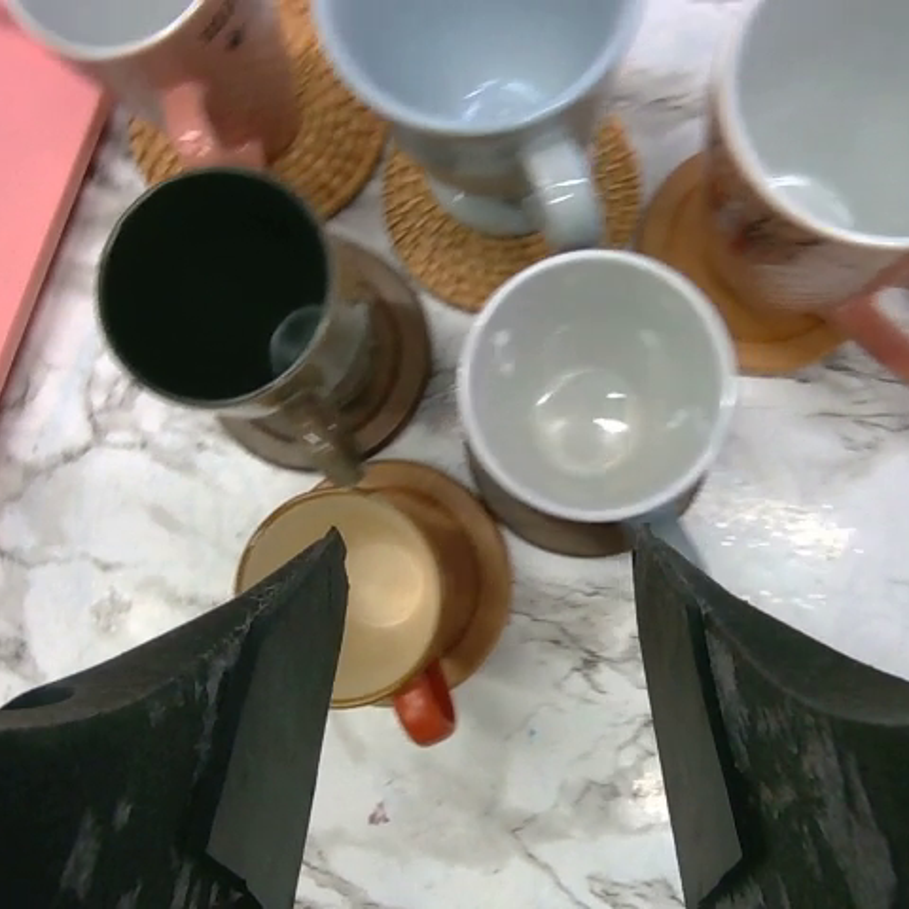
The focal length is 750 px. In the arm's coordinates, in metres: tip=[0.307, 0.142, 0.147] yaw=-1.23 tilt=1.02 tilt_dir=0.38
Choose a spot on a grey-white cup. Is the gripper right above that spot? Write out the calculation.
Grey-white cup: at (487, 89)
Going straight down, the gripper lands at: (531, 561)
Error right in the picture ≈ -0.010 m
Error up in the picture ≈ 0.164 m
Picture right, in the arm's axes = (cos(yaw), sin(yaw)) = (cos(-1.23), sin(-1.23)) = (0.334, -0.942)
Picture up, in the arm's axes = (-sin(yaw), cos(yaw)) = (0.942, 0.334)
Move = error right * picture right + error up * picture up = -0.010 * (0.334, -0.942) + 0.164 * (0.942, 0.334) = (0.151, 0.064) m
Goal = tip + move = (0.307, 0.142) + (0.151, 0.064) = (0.458, 0.206) m
Length of the move = sqrt(0.151^2 + 0.064^2) = 0.164 m
Lined up (within 0.02 m)? 0.164 >= 0.02, so no
